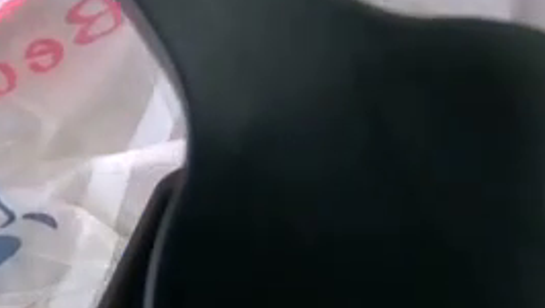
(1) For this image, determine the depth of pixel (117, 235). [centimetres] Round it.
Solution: around 17 centimetres
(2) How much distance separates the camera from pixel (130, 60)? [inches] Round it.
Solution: around 7 inches
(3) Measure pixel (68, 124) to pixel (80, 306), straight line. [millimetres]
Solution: around 50 millimetres
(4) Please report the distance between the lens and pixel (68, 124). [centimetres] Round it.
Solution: around 18 centimetres
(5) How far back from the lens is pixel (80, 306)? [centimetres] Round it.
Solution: around 16 centimetres
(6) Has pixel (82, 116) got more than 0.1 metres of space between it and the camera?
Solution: yes
